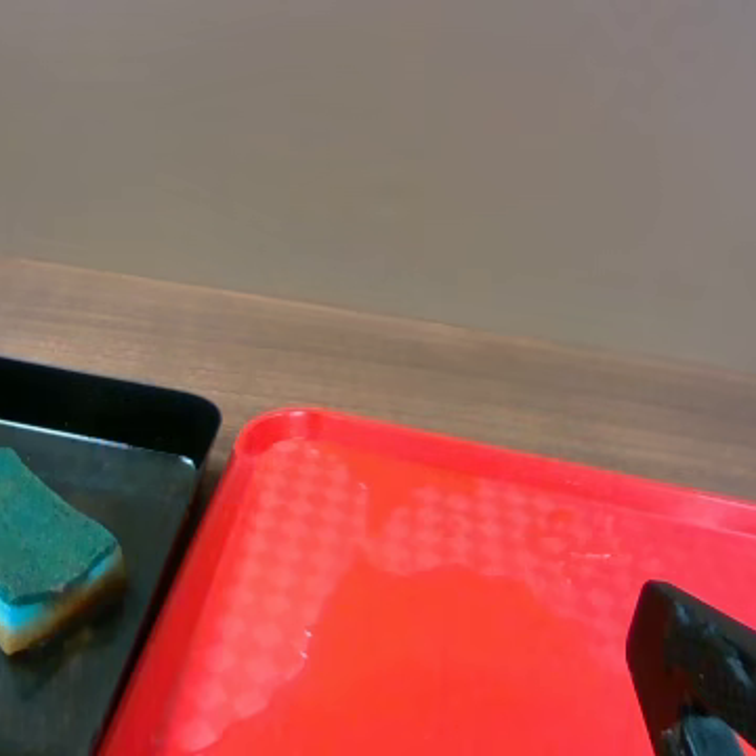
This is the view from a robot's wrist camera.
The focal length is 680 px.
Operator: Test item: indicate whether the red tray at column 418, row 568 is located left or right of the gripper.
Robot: right
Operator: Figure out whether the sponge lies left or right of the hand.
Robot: left
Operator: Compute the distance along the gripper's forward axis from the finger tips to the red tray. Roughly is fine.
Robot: approx. 196 mm
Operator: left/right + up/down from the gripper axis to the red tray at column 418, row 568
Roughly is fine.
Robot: right 64 mm / down 164 mm
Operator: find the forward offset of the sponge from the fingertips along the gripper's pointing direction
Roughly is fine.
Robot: approx. 152 mm
